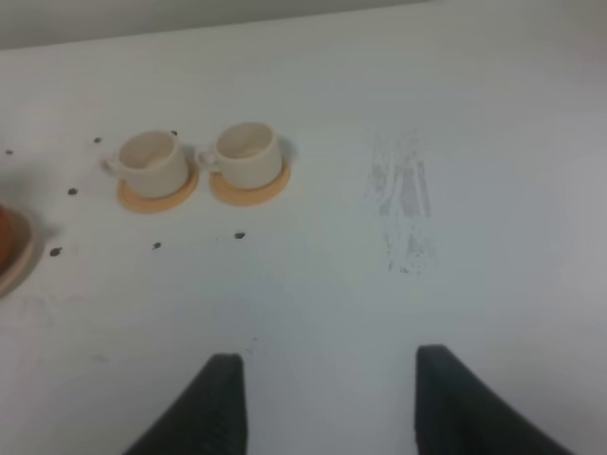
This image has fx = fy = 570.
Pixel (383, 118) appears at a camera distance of 21.8 inches.
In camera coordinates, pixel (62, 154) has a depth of 23.0 inches.
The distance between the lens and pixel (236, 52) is 26.3 inches.
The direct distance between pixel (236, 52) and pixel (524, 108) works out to 12.8 inches.
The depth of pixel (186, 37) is 27.7 inches.
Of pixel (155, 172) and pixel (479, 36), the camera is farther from pixel (479, 36).
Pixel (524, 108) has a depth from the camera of 21.0 inches.
